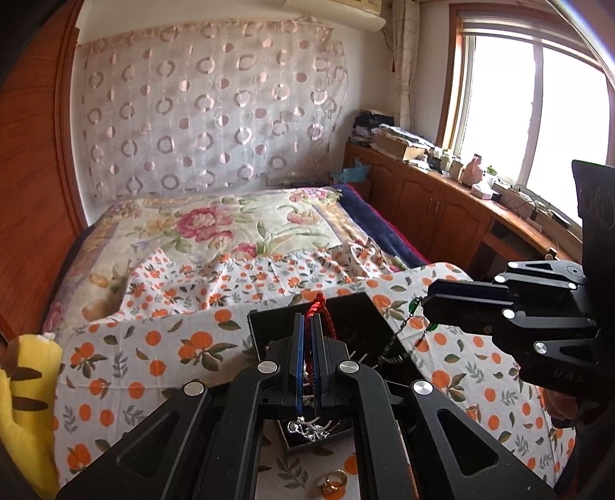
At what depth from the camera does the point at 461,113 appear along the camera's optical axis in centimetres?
132.7

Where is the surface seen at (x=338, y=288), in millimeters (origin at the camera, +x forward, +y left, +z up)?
(333, -45, -37)

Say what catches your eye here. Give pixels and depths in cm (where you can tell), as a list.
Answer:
- bed [215, 223]: 97.7 cm
- gold ring [335, 481]
- orange-print cloth [162, 346]: 22.2 cm

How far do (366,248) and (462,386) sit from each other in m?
0.71

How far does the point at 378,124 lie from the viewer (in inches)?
67.73

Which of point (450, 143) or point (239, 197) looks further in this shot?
point (450, 143)

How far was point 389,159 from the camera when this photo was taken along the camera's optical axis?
160.6 centimetres

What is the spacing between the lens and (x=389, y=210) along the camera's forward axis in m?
1.72

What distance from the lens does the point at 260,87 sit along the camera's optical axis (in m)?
1.47

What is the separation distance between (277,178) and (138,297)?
1747 millimetres

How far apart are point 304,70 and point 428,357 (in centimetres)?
210.0

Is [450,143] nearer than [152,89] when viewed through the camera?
No

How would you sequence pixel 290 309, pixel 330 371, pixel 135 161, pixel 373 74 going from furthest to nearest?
1. pixel 373 74
2. pixel 135 161
3. pixel 290 309
4. pixel 330 371

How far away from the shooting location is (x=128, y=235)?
0.80 meters

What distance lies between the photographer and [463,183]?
1.32 m

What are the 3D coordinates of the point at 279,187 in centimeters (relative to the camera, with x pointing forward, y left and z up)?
(206.4, 25.0, 67.3)

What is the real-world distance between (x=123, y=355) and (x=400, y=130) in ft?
6.69

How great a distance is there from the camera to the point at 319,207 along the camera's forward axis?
47.56 inches
